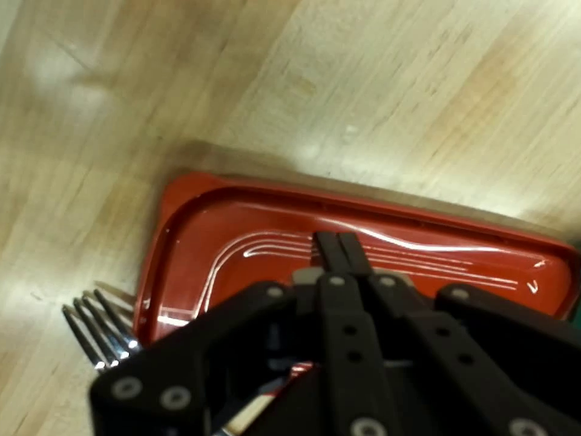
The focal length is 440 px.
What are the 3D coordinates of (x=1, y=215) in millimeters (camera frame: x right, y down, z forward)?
(-114, -1, 168)

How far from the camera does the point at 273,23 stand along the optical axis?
16.2cm

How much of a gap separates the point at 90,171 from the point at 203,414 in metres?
0.117

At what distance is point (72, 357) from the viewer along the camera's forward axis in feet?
0.684

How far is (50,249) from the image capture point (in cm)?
18.0

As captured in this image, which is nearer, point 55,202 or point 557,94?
point 55,202

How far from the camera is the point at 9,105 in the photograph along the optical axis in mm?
151

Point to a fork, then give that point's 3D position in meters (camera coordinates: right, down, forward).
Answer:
[115,347], at (-0.083, 0.062, 0.206)

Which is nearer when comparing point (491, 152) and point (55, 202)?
point (55, 202)

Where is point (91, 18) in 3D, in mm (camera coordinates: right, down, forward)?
(-67, -68, 146)

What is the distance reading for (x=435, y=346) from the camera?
9.5 centimetres

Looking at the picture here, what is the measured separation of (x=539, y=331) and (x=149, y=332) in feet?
0.515

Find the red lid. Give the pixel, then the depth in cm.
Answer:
[233,257], 19.6 cm

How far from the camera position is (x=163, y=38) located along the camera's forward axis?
0.507 feet

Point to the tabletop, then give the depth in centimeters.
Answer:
[52,182], 16.7 centimeters

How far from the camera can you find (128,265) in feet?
0.633

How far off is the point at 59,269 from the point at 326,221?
11.8 centimetres

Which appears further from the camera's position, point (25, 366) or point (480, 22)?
point (25, 366)

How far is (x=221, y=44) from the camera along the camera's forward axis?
0.161m

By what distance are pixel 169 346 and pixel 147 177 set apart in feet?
0.318
